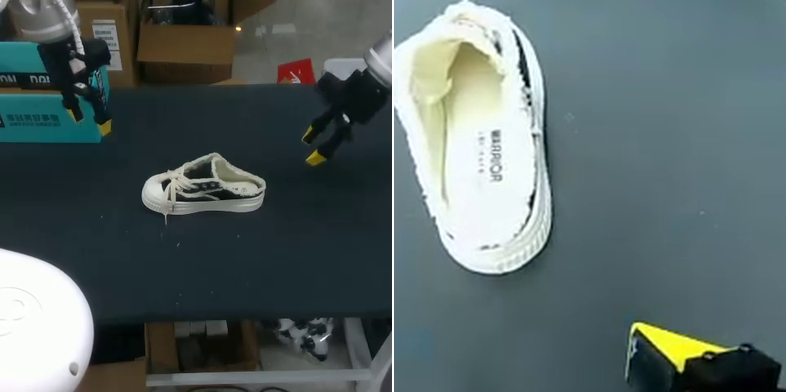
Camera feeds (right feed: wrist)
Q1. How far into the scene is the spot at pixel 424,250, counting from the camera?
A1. Approximately 25.5 centimeters.

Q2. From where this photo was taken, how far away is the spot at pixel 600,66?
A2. 35.2 centimeters from the camera.

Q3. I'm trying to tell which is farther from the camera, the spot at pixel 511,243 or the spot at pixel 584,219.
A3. My answer is the spot at pixel 584,219.

